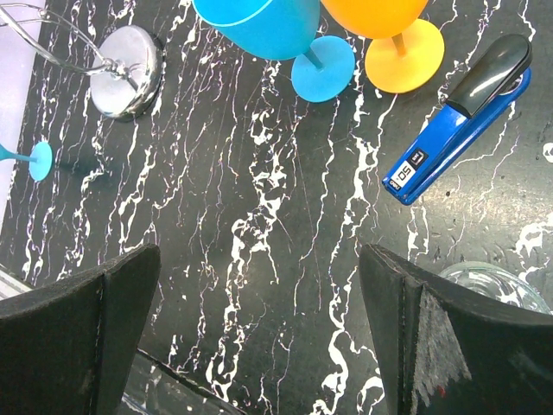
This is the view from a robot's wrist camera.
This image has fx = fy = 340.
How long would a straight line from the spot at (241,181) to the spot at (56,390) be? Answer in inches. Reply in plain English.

The spot at (241,181) and the spot at (56,390) sit about 13.7 inches from each other.

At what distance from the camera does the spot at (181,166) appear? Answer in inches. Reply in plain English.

The spot at (181,166) appears at a camera distance of 18.3 inches.

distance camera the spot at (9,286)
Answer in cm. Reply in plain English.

In this image, the depth of the spot at (9,286) is roughly 65.9 centimeters.

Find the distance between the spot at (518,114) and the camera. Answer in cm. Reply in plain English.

The depth of the spot at (518,114) is 28.7 centimeters.

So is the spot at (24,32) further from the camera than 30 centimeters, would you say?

Yes

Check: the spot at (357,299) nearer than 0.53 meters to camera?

Yes

